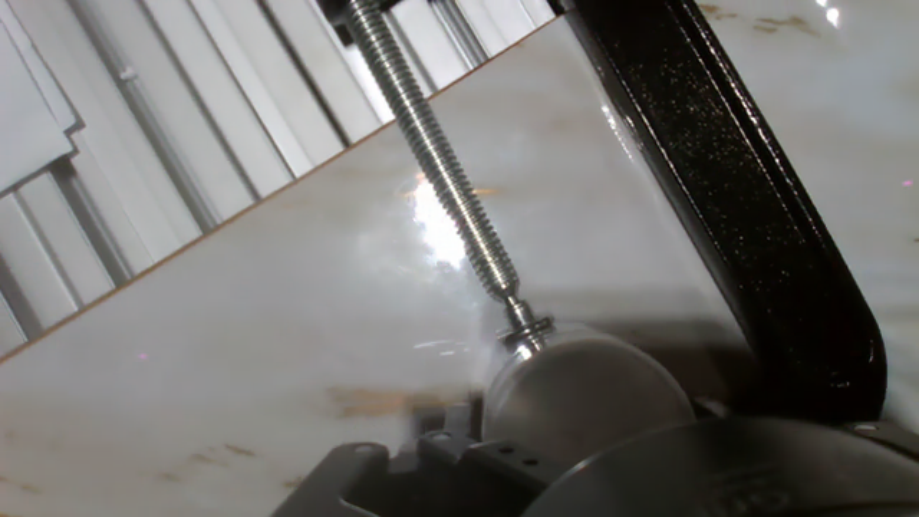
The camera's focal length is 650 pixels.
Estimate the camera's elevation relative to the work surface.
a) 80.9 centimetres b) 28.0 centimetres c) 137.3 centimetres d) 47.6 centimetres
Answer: b)
